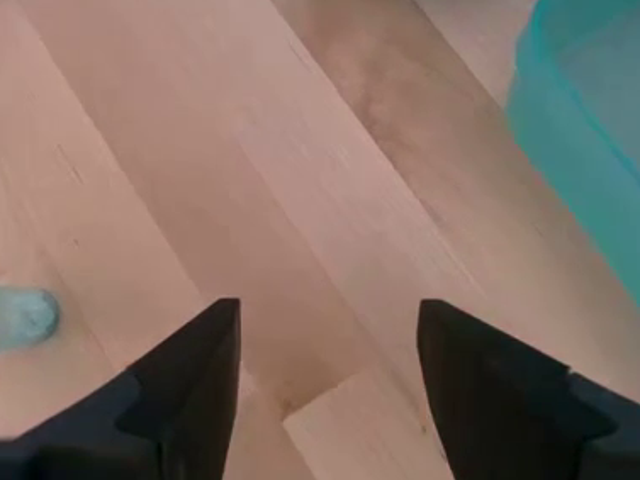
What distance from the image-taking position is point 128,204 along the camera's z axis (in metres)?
0.219

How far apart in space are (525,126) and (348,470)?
0.457 ft

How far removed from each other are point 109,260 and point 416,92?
5.49 inches

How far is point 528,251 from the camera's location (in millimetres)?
207

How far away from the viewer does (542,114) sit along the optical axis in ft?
0.584

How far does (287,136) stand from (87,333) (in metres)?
0.113

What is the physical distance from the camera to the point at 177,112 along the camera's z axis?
22.2cm

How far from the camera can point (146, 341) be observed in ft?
0.698

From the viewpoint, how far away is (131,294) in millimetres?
215

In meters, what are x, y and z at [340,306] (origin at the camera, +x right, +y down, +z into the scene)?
(0.007, 0.025, 0.209)

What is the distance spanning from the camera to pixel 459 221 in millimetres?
210

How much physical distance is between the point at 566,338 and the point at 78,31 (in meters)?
0.231

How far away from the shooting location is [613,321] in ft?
0.664

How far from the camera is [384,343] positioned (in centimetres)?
20.7

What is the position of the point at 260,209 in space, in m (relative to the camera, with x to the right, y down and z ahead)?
(-0.024, -0.012, 0.215)

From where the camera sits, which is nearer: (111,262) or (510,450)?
(510,450)

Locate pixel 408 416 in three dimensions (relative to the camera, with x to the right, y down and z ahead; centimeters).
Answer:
(3.2, 6.4, 20.3)

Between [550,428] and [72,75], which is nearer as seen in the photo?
[550,428]

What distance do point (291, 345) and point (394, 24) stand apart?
0.133 m

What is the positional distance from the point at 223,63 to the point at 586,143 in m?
0.139

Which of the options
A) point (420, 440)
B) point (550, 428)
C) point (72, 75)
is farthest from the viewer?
point (72, 75)

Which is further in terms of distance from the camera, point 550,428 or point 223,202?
point 223,202

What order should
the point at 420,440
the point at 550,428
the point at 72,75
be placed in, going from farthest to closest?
the point at 72,75
the point at 420,440
the point at 550,428
